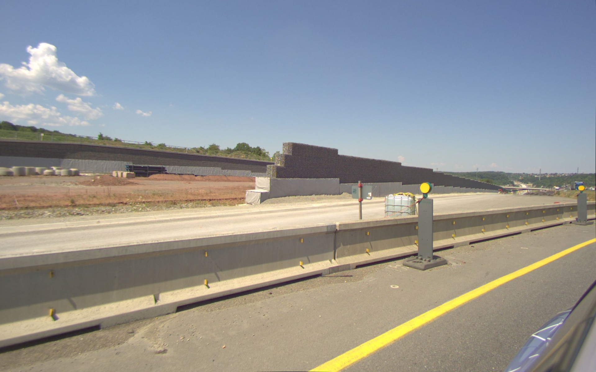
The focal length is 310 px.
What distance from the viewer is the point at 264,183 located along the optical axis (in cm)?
2423

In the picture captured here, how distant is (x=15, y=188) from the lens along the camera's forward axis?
25.4 metres

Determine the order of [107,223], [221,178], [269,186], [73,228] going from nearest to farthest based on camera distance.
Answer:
[73,228]
[107,223]
[269,186]
[221,178]

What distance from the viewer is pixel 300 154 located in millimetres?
27322

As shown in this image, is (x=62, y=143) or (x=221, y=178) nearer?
(x=62, y=143)

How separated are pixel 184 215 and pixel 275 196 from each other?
37.4 ft

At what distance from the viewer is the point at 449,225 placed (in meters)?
7.21

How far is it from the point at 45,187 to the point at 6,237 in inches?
952

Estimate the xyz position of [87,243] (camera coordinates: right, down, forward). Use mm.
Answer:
(-4912, 1400, 7329)

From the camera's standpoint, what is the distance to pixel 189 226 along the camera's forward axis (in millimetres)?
10236

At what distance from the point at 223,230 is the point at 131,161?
54.2 m

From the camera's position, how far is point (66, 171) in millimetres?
43022

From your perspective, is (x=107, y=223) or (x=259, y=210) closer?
(x=107, y=223)

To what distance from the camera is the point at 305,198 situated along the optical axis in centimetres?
2603

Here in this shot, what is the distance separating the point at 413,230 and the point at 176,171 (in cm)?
5861

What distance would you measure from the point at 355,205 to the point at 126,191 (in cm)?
2032

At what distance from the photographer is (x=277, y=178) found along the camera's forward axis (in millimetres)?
24555

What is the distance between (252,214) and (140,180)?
34.6m

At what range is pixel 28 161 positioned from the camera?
44304 millimetres

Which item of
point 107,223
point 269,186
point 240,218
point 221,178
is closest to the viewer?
point 107,223

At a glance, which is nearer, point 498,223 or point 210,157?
point 498,223

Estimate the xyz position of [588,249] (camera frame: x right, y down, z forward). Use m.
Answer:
(6.75, 1.48, 7.07)

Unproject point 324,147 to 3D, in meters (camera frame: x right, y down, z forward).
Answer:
(3.04, -3.36, 30.46)
